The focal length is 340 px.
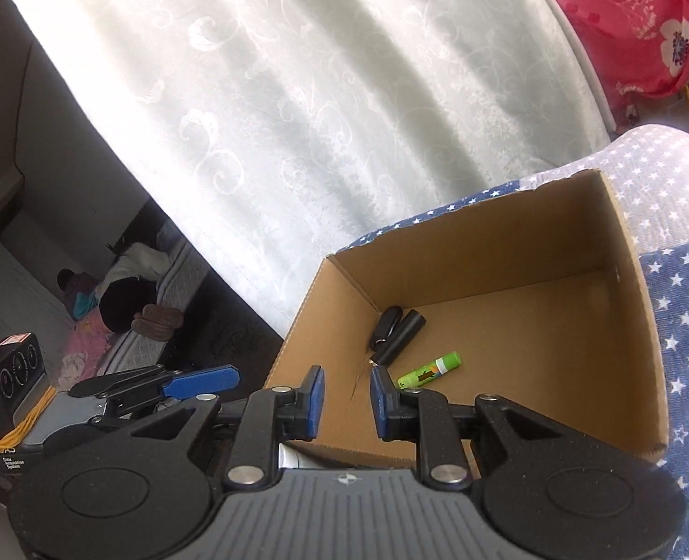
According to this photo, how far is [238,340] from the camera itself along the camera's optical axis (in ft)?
5.881

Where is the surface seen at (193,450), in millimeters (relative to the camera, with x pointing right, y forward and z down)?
(-33, 64, 37)

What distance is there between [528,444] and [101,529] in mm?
82

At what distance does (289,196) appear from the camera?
0.597 metres

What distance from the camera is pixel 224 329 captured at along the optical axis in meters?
1.978

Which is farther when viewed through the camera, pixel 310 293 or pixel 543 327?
pixel 310 293

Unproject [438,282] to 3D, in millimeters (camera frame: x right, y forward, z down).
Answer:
(104, 377, 2)

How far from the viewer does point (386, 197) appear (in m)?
0.722

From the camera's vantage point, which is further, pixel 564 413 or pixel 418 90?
pixel 418 90

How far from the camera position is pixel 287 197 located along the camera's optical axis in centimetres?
59.2

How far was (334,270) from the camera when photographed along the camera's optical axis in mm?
413

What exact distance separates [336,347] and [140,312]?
5.489 feet

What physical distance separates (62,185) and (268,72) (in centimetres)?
331.4

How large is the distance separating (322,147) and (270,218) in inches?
6.69

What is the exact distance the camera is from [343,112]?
644 millimetres

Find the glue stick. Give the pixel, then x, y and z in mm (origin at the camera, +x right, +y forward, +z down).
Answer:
[428, 370], at (84, 331, 89)

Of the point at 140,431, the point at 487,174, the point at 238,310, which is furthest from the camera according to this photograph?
the point at 238,310

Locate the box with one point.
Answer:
(649,309)

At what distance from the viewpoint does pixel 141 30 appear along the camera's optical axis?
37.0 centimetres
